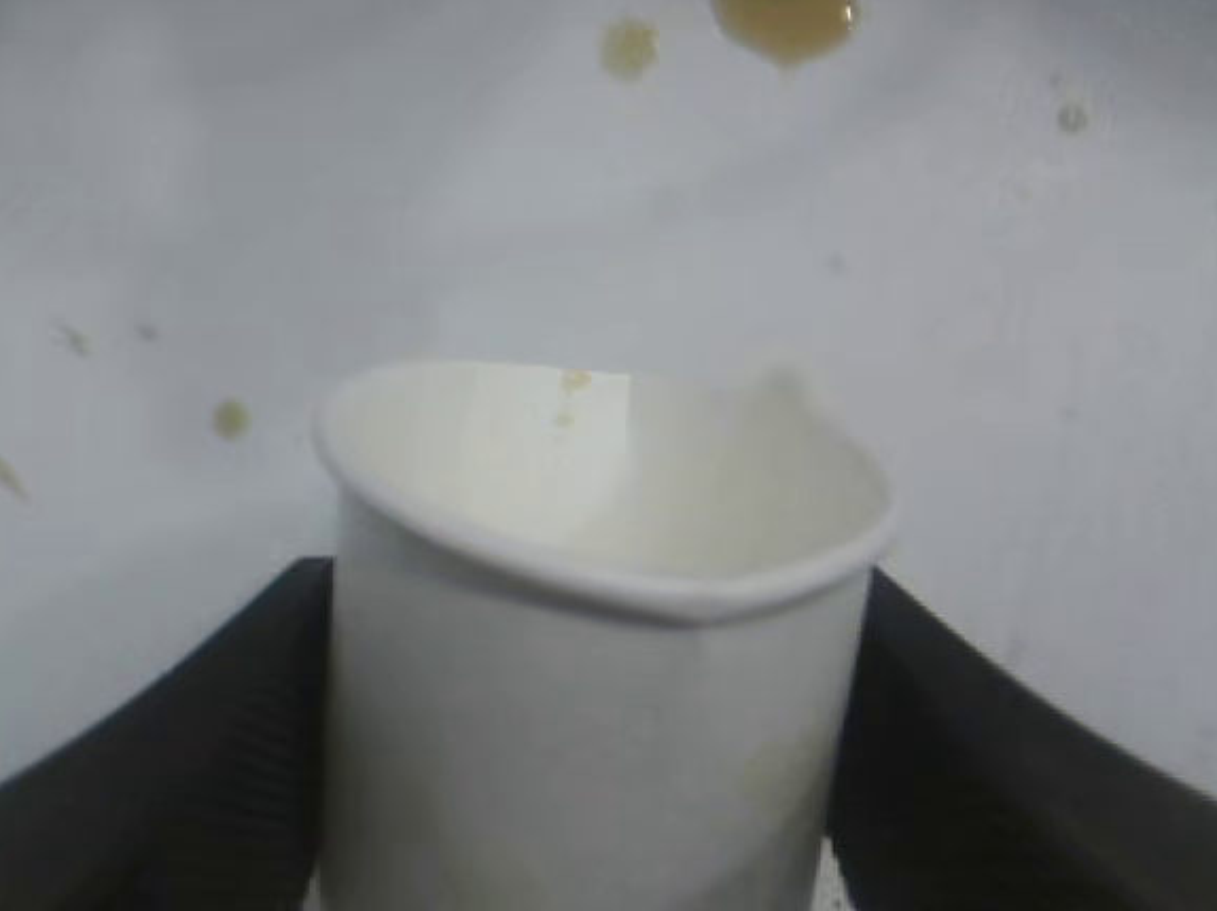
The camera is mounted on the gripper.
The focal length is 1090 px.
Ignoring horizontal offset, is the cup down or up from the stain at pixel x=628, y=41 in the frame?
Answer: Down
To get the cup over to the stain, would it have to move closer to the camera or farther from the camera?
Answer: Farther
